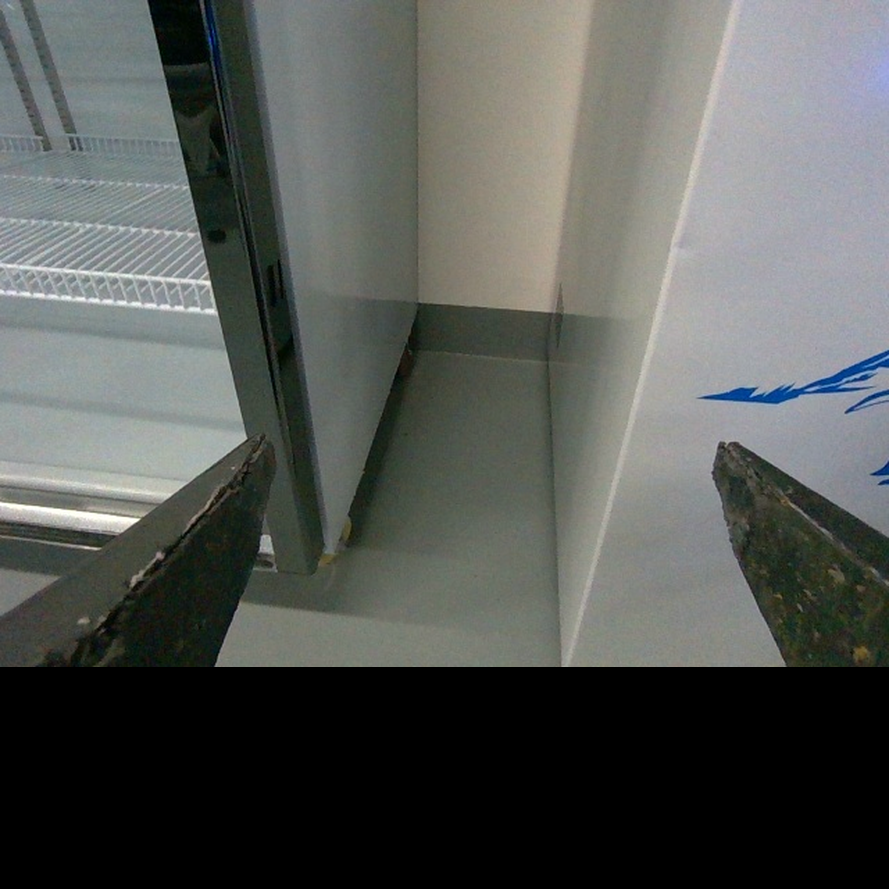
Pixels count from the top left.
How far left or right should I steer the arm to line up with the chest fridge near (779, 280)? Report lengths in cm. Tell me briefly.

Probably 16.3 cm right.

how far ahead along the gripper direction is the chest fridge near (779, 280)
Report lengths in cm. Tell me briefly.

Close to 18.1 cm.

